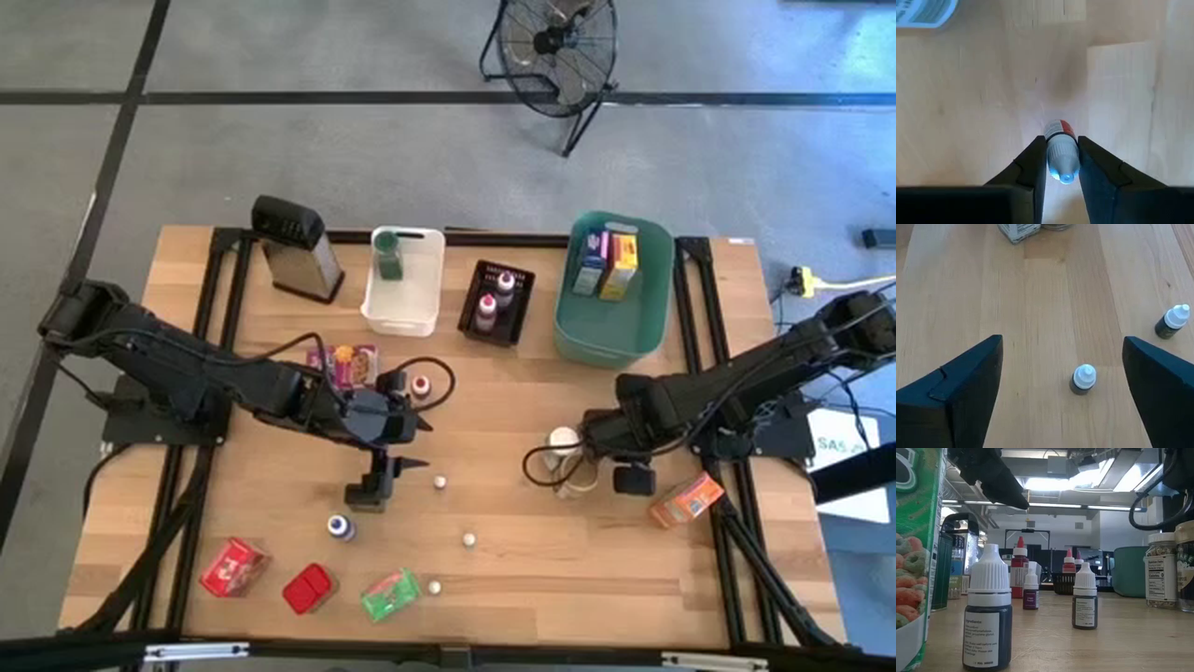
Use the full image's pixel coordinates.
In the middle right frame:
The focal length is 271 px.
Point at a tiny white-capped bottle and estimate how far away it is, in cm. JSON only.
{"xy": [1083, 379], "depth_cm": 21.1}
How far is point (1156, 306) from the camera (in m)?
0.285
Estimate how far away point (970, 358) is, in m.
0.082
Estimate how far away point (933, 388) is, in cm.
6.3
